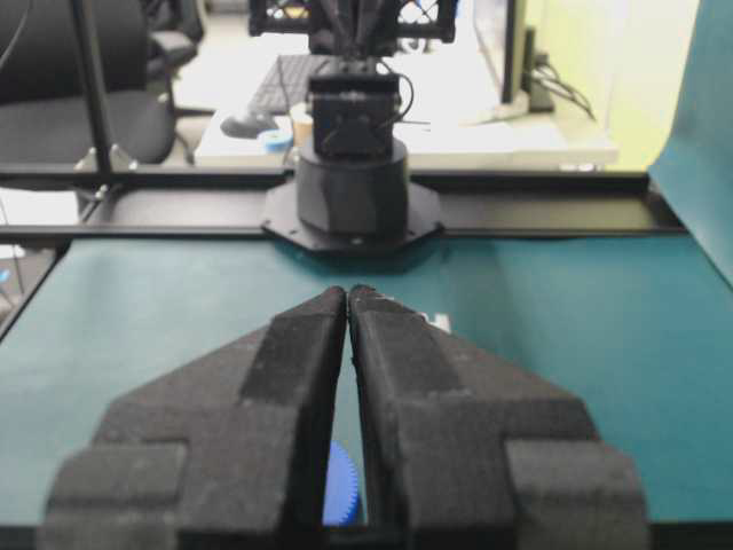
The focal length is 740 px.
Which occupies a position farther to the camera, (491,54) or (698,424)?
(491,54)

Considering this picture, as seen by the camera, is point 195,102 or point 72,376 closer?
point 72,376

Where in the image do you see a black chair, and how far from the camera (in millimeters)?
(69, 103), 1933 millimeters

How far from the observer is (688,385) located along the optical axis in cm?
60.4

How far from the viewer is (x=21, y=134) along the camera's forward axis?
173.7 centimetres

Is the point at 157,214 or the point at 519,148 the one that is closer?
the point at 157,214

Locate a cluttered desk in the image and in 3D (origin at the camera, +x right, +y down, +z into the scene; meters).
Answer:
[481,127], at (0.187, -0.247, 1.162)

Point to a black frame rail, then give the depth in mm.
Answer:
[550,211], 883 mm

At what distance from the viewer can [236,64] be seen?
3.22 m

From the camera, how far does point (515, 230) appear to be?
828 millimetres

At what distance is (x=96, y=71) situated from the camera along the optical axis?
2.820 ft

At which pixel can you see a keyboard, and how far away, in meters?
(288,80), 1.371 meters

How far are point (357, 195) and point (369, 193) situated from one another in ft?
0.04

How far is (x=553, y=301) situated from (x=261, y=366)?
0.64 m

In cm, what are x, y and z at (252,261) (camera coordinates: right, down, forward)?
(-11.3, -2.5, 77.2)

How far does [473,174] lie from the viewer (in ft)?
3.06

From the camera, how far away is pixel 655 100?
160.0 centimetres

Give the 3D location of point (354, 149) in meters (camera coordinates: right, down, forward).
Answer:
(-0.007, -0.125, 0.683)

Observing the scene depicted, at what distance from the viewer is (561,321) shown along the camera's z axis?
0.68 meters

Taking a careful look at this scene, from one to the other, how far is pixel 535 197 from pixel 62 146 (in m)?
1.19

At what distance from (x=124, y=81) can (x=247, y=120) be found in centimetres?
92.7
